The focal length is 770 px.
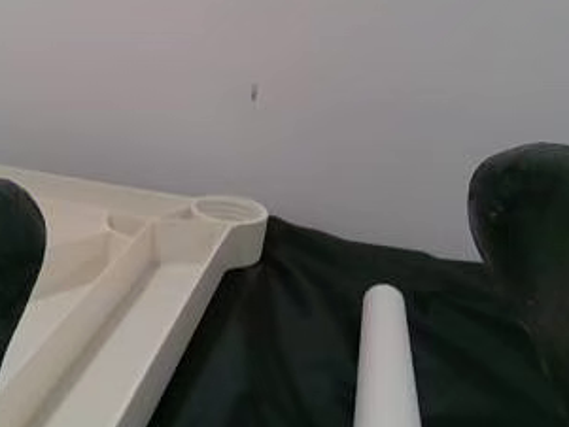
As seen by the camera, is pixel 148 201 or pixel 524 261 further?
pixel 148 201

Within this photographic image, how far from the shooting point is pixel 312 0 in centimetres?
54.0

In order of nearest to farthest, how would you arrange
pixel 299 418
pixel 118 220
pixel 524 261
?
pixel 524 261 < pixel 299 418 < pixel 118 220

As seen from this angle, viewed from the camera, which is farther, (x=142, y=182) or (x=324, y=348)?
(x=142, y=182)

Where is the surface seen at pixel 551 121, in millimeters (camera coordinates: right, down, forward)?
(180, -64, 542)

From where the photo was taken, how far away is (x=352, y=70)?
551 millimetres

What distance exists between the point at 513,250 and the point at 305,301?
15.37 inches

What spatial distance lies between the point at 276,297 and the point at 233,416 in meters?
0.138

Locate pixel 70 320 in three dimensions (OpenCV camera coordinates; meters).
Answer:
(-0.104, 0.052, 0.371)

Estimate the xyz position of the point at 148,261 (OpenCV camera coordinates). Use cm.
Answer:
(-8.8, 3.1, 49.1)

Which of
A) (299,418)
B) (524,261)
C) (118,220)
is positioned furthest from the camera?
(118,220)

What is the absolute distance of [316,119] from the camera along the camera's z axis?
0.565 m

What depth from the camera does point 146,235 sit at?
0.486 m

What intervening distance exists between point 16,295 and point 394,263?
1.544 ft

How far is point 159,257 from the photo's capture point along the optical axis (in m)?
0.502

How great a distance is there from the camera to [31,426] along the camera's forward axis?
1.073 ft

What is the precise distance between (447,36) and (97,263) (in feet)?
0.924

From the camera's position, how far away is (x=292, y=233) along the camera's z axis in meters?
0.567

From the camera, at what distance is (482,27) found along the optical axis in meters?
0.530

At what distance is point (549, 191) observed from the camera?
90mm

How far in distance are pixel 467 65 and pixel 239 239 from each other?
20.0 cm

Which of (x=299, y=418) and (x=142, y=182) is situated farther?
(x=142, y=182)

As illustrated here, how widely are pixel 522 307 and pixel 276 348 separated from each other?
327mm
